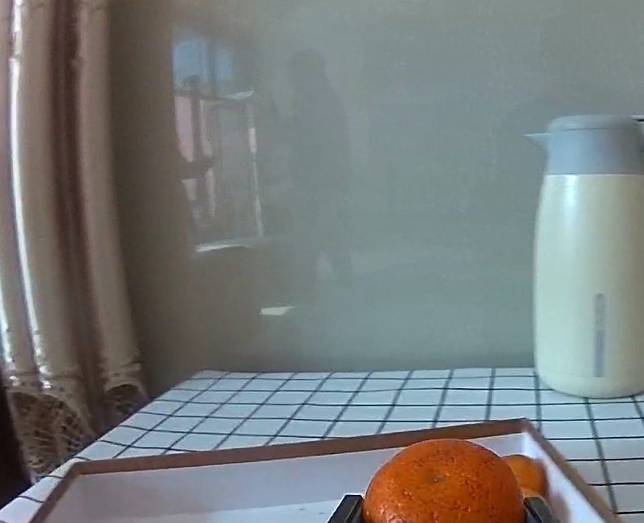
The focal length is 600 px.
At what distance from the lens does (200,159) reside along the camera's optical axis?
2.589 ft

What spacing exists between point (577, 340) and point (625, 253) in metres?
0.096

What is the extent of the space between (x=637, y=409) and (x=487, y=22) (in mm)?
466

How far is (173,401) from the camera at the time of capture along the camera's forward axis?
0.680 m

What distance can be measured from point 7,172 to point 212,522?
55.8 centimetres

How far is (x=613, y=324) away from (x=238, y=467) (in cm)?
36.1

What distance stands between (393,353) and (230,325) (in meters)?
0.224

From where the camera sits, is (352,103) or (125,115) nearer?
(352,103)

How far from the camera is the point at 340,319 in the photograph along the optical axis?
2.449 feet

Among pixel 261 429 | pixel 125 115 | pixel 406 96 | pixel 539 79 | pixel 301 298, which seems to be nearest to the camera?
pixel 261 429

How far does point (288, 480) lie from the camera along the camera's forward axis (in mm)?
400

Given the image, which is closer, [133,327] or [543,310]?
[543,310]

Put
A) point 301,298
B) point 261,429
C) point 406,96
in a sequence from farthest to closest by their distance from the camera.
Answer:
point 301,298 > point 406,96 > point 261,429

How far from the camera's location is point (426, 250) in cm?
70.3

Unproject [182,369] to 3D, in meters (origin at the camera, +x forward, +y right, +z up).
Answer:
(0.830, -0.201, -0.146)

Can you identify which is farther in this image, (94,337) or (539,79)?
(94,337)

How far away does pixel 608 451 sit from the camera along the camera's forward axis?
420 mm

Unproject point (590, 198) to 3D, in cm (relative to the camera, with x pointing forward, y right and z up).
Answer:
(51.8, 24.5, 6.5)

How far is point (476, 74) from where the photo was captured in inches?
26.15

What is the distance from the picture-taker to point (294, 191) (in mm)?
751

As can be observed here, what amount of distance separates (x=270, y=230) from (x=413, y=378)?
26.2 centimetres

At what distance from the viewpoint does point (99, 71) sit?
742 mm

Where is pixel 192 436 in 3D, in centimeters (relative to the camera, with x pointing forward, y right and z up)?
(56.4, -13.1, -16.5)
